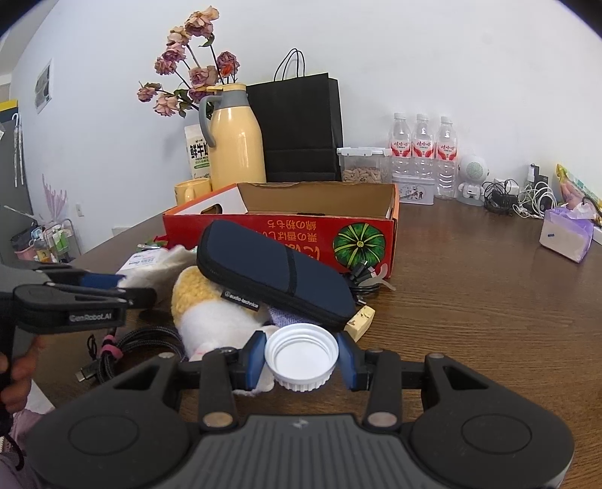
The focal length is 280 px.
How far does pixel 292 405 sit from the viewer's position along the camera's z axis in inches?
6.88

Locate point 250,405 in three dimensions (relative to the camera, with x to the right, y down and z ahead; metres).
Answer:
(-0.035, 0.092, 0.176)

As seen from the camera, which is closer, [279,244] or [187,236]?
[279,244]

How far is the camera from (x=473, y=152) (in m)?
0.61

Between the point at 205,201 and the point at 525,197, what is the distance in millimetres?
768

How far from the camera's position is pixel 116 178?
1101mm

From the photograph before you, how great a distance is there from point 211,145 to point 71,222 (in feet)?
5.27

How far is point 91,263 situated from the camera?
0.43 m

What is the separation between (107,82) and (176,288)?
141.4 cm

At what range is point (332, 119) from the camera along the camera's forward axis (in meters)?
0.61

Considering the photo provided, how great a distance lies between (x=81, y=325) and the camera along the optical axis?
0.444 ft

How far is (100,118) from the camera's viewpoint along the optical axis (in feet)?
3.20

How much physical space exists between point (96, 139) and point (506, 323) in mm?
1682

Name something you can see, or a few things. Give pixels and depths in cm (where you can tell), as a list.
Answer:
- grey handle [204,119]: 53.0 cm
- dark navy zippered fabric case [275,275]: 20.4 cm
- white ribbed plastic lid [301,361]: 12.5 cm
- dark brown wooden counter [470,301]: 25.9 cm
- pink tie [111,349]
- black paper bag [301,128]: 64.6 cm

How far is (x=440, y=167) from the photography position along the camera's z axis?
2.032 feet

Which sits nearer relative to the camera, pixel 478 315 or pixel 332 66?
pixel 478 315

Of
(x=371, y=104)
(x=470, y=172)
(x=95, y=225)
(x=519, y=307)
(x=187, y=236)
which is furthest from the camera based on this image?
(x=95, y=225)

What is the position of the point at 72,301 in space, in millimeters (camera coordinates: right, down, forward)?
(-142, 19, 130)
